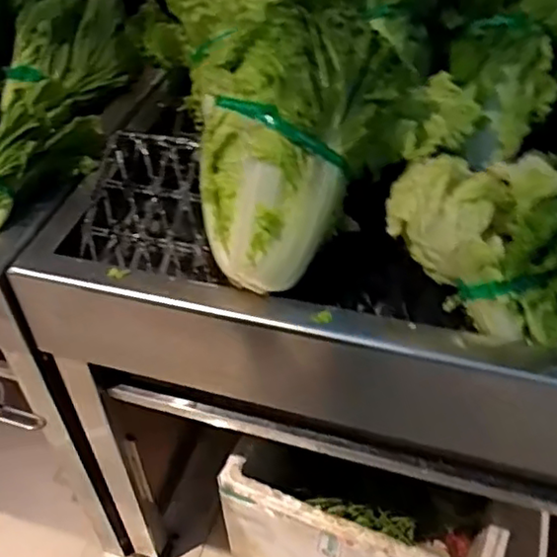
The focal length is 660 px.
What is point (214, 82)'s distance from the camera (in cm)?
65.5

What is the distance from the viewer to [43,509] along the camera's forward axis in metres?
1.402

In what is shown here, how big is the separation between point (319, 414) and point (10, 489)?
100.8 centimetres

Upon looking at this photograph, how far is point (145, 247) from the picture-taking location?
30.95 inches

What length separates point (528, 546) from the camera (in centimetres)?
122.9

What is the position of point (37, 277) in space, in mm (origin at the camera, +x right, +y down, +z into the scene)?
(-273, -1, 723)

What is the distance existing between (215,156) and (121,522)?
911 millimetres

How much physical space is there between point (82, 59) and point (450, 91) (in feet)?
1.740

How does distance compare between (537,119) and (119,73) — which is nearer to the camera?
(537,119)

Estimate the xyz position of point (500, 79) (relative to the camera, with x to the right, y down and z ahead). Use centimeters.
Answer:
(24.1, -21.5, 78.2)

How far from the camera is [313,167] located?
627mm

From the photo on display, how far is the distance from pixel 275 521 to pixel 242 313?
1.799 feet

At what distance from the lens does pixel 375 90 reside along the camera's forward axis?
654 mm

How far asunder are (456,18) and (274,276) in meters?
0.387

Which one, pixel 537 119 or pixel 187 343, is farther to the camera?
pixel 537 119

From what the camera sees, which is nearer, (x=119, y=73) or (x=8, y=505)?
(x=119, y=73)

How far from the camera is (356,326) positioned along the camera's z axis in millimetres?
653

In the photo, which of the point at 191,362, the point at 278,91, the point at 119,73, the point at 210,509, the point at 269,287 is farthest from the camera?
the point at 210,509

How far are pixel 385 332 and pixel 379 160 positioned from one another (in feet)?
0.567

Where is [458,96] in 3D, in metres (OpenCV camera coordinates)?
(0.190, -0.191, 0.755)

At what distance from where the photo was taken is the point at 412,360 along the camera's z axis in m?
0.641

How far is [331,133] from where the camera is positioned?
0.625 metres

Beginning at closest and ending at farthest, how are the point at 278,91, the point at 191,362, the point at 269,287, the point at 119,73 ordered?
the point at 278,91 < the point at 269,287 < the point at 191,362 < the point at 119,73
